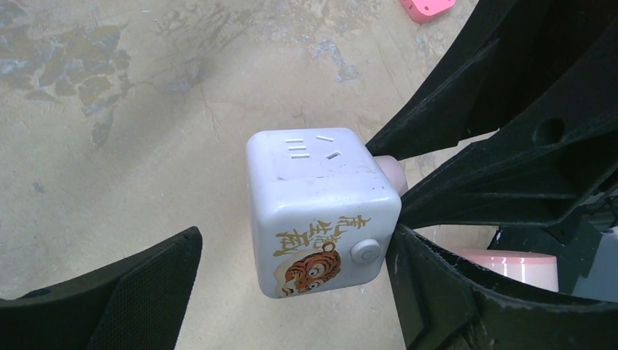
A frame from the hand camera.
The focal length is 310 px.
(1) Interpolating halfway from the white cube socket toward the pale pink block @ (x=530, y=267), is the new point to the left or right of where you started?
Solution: right
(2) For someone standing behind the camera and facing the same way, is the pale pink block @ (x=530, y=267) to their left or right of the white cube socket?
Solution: right
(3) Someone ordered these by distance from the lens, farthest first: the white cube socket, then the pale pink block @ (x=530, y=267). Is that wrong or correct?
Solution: wrong
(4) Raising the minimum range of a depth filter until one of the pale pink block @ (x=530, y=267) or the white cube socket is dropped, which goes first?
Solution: the white cube socket
